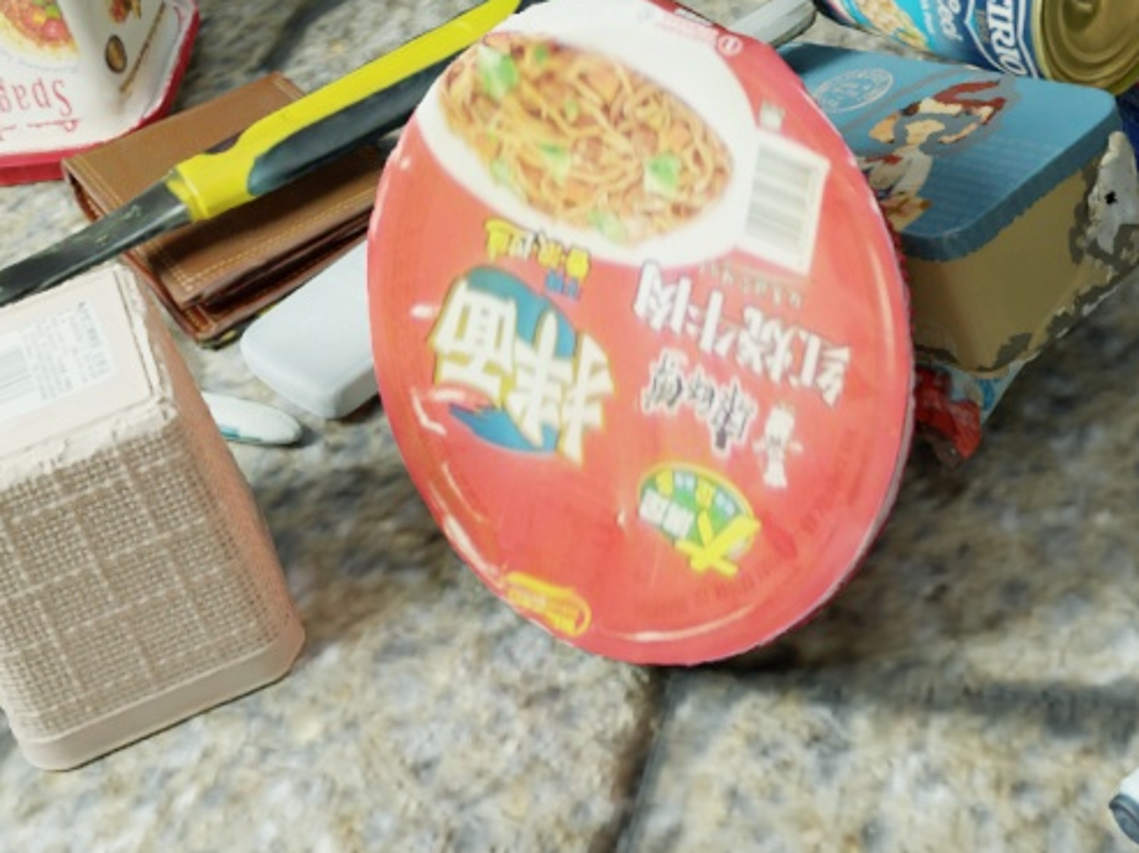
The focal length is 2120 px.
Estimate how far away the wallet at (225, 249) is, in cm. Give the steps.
Edges: (173, 319), (383, 150)
Actual size ≈ 10.4 cm
Size in pixels = √((383 − 173)² + (319 − 150)²) = 270 px
Depth = focal length × actual size ÷ size in pixels = 2120 × 10.4 ÷ 270 = 81.7 cm
